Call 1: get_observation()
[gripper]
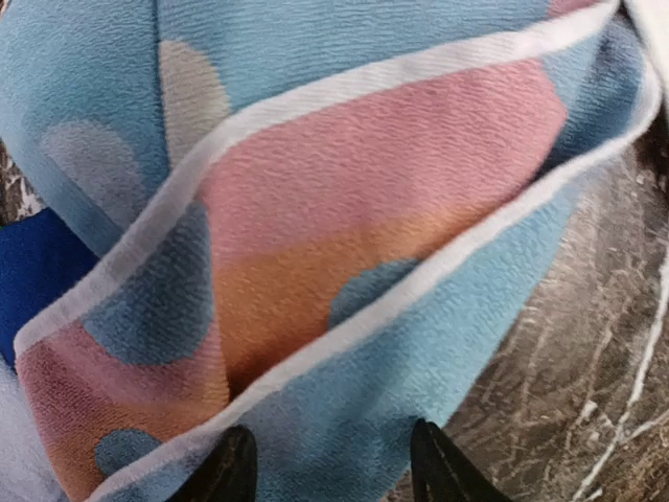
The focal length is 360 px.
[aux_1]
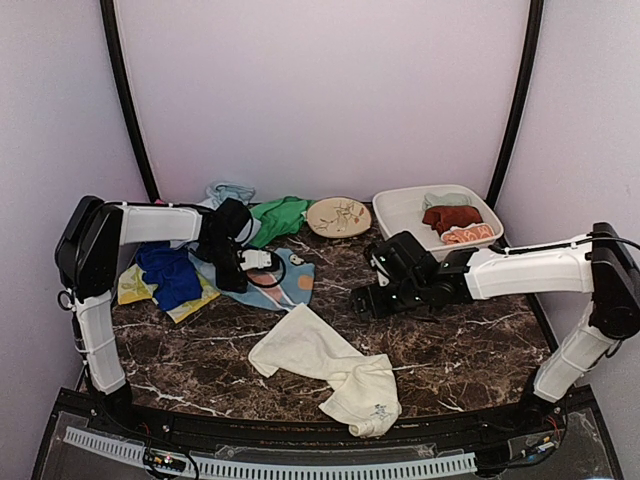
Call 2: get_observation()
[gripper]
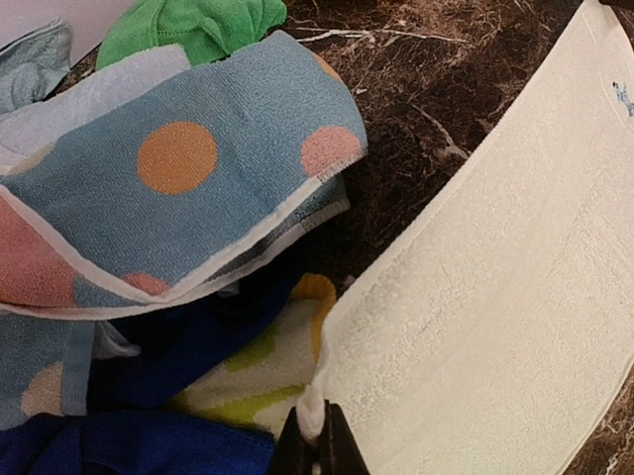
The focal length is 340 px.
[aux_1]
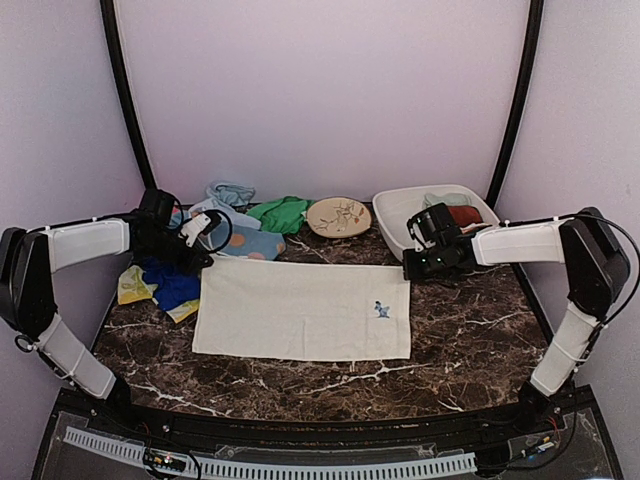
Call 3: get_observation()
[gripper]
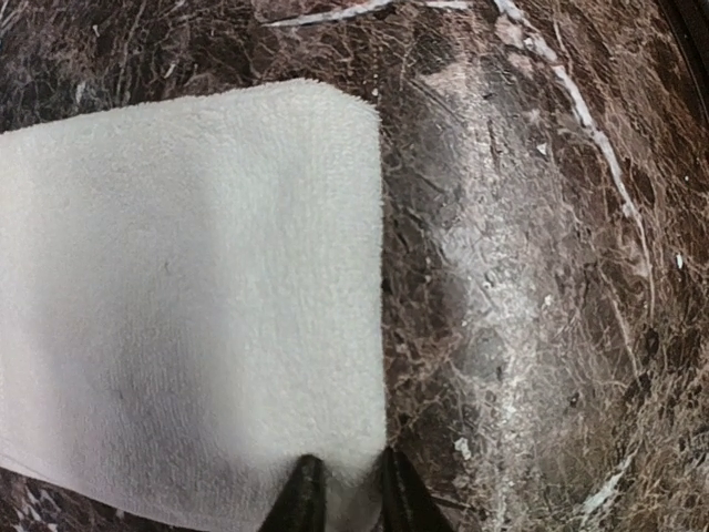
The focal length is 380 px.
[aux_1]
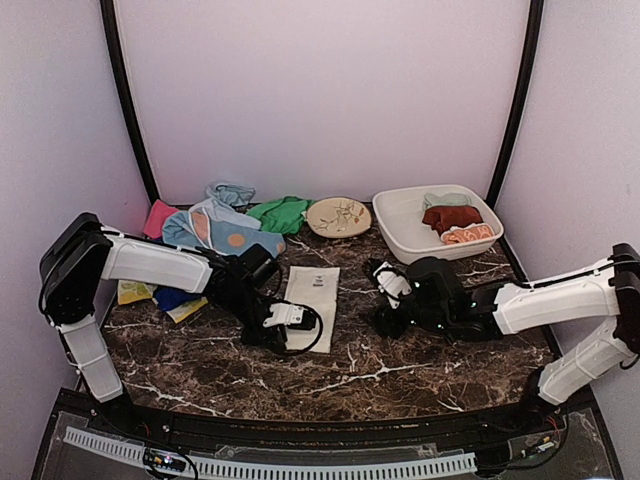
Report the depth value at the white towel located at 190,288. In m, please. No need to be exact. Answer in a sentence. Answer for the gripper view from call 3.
The white towel located at 190,288 sits about 0.09 m away.
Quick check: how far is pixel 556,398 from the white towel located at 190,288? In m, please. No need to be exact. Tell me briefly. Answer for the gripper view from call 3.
Estimated: 0.11 m.
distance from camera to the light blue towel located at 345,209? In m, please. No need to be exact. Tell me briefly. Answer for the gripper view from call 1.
Depth: 0.08 m.
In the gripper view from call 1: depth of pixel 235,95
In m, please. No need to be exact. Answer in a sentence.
I'd say 0.07 m.
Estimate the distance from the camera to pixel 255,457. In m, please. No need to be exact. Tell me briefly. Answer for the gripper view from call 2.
0.16 m from the camera.
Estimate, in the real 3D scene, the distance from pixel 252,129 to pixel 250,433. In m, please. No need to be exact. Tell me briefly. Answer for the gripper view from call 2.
Roughly 0.17 m.
